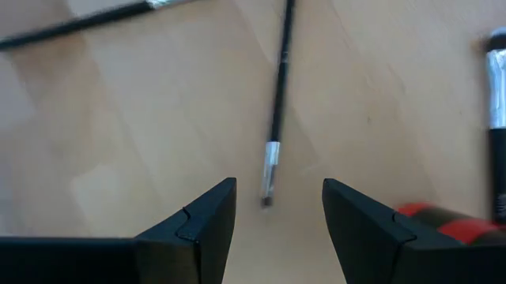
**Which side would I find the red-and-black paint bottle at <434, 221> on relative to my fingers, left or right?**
right

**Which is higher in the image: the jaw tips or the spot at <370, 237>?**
the jaw tips

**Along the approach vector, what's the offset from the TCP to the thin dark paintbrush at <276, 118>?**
approx. 0.04 meters

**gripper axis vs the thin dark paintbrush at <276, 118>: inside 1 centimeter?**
no

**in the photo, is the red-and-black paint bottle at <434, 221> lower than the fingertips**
yes

